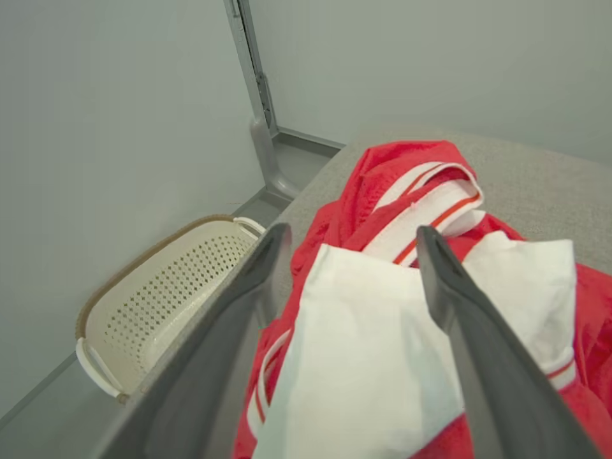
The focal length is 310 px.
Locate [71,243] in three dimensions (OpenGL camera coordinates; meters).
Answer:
(-0.338, -0.020, -0.478)

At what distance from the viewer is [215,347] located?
0.224 ft

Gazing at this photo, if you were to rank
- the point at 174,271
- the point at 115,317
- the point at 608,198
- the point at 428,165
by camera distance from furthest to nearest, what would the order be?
1. the point at 174,271
2. the point at 115,317
3. the point at 608,198
4. the point at 428,165

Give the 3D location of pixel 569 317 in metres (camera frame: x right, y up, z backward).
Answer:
(0.093, -0.032, -0.099)

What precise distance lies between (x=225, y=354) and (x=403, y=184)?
0.12m

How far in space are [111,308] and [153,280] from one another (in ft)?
0.24

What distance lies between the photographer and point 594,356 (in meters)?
0.14

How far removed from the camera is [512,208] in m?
0.25

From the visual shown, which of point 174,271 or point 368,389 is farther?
point 174,271

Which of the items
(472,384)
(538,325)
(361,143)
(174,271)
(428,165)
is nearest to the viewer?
(472,384)

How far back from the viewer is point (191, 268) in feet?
1.93

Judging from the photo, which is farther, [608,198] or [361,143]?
[361,143]

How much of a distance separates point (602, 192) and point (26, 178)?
0.64 metres

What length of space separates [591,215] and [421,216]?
20.7cm

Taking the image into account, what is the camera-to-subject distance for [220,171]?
0.65 metres

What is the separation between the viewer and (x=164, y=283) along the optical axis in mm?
562

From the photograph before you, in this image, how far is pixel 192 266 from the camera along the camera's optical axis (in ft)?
1.93

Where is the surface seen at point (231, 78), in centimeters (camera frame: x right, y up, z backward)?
(-13.7, 28.1, -58.2)

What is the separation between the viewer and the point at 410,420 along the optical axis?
0.10 meters

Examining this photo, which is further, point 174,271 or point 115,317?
point 174,271

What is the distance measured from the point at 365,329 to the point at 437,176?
0.289ft

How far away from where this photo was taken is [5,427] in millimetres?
523

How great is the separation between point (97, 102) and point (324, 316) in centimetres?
46.6
